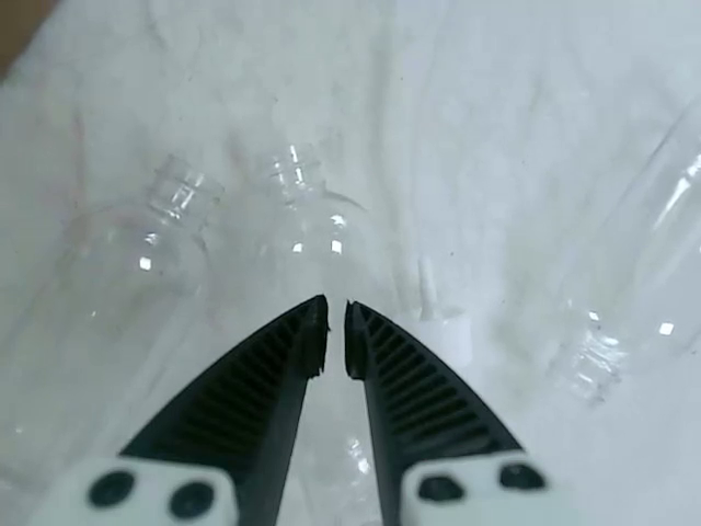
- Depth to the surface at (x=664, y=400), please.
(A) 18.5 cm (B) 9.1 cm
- (A)
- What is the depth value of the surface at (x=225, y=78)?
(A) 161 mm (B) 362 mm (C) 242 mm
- (A)
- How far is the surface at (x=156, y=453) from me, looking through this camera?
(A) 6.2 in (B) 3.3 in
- (B)
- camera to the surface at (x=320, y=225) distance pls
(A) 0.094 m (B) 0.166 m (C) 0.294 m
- (B)
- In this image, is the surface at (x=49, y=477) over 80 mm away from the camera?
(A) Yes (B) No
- (A)
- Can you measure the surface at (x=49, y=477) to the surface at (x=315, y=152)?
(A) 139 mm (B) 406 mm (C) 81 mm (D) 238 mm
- (A)
